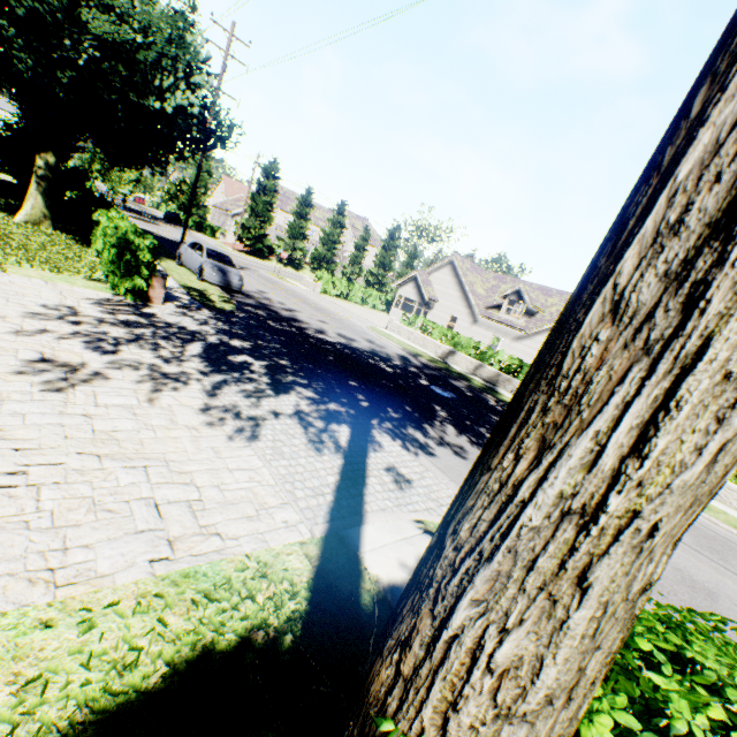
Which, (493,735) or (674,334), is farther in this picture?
(493,735)

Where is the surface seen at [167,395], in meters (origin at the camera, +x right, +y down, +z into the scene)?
(-3.41, 0.46, 6.26)

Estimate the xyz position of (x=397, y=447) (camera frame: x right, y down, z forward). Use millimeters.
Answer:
(607, 1630, 7613)

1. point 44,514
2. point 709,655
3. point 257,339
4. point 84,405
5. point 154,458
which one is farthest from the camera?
point 257,339

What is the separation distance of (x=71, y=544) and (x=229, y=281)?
1552cm

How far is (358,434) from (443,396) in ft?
21.9

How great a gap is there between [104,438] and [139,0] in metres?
16.4

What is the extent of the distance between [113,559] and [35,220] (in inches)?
751

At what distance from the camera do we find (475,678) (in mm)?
908

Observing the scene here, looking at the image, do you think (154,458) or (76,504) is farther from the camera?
(154,458)

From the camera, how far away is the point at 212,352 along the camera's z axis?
8945 mm

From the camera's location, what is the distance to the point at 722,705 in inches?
53.6

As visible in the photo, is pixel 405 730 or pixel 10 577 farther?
pixel 10 577

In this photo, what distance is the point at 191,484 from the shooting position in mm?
4453

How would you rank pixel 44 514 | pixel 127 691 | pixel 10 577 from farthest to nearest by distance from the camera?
pixel 44 514
pixel 10 577
pixel 127 691

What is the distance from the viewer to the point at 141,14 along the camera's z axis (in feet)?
40.8

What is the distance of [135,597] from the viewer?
118 inches

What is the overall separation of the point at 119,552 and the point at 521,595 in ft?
12.2

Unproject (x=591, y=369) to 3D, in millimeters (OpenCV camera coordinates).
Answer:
(489, 1, 809)

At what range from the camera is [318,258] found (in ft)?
176

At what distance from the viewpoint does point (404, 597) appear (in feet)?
4.08

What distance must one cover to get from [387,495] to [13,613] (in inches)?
164

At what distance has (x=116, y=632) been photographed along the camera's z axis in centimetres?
271
